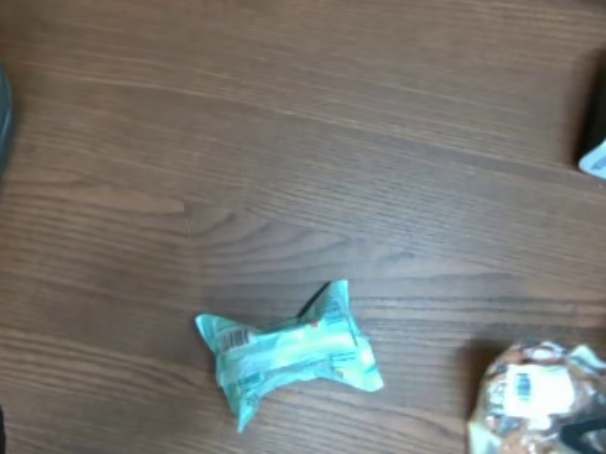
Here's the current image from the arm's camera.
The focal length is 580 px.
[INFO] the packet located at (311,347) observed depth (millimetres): 406
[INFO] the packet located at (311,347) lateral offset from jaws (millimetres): 7 right
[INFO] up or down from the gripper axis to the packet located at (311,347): down
